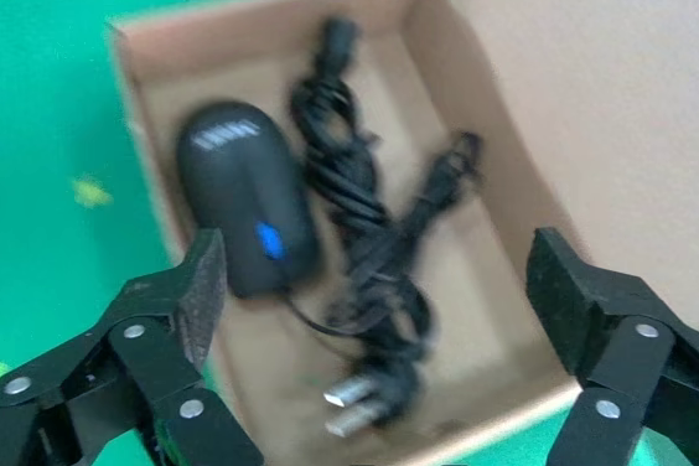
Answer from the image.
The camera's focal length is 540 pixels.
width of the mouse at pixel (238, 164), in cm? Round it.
The mouse at pixel (238, 164): about 6 centimeters.
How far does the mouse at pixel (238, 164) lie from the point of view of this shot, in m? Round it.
The mouse at pixel (238, 164) sits about 0.28 meters away.
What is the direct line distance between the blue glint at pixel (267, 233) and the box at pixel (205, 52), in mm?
About 122 millimeters.
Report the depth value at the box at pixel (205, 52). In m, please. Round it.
Approximately 0.32 meters.
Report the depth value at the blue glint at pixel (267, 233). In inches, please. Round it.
That's 11 inches.
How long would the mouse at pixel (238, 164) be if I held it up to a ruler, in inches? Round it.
Estimated 4 inches.
